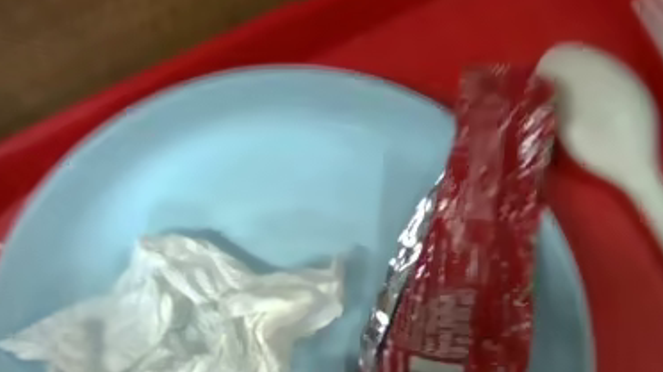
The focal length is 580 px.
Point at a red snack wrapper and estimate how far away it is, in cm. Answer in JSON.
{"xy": [457, 296], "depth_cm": 17.2}
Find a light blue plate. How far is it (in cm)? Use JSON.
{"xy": [236, 171], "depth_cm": 18.9}
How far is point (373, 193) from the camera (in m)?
0.195
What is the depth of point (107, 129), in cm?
17.2
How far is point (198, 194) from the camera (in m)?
0.188
